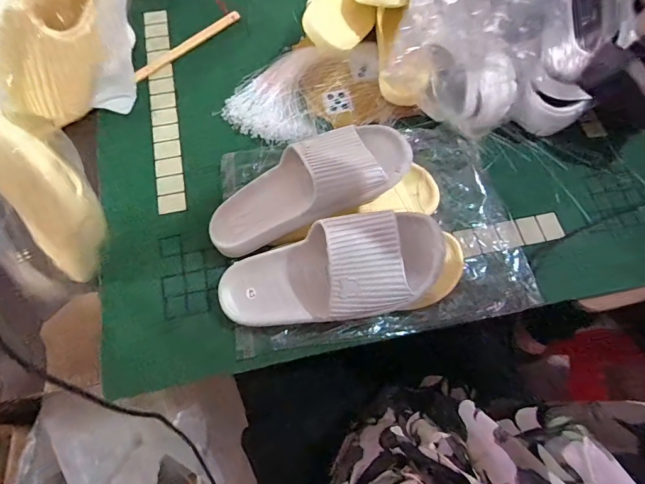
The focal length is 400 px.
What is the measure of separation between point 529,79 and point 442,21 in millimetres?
155

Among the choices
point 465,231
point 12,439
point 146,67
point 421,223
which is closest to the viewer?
point 421,223

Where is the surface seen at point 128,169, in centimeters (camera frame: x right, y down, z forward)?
(-28.5, -10.7, 58.2)

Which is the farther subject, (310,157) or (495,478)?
(310,157)

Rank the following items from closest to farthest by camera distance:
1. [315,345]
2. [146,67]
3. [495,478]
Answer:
[495,478] → [315,345] → [146,67]

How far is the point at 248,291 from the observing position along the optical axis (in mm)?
483

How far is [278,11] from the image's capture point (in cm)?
70.2

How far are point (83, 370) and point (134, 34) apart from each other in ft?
1.75

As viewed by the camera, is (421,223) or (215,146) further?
(215,146)

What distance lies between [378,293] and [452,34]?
1.146ft

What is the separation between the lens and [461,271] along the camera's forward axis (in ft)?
1.69

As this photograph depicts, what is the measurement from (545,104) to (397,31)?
23.0 cm

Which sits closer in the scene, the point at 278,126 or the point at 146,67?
the point at 278,126

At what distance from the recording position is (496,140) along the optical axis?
61.0 cm

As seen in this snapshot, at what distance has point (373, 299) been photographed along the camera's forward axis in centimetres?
42.6

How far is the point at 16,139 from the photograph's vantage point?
28.8cm

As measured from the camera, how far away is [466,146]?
0.55m

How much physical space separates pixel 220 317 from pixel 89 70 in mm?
303

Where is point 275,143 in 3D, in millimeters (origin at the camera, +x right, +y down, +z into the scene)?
(-71, -148, 593)

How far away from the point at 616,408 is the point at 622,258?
345mm

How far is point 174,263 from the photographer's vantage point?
21.03 inches

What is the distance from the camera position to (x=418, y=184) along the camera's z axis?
0.55m

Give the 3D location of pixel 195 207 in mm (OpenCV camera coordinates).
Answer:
(-182, -49, 566)
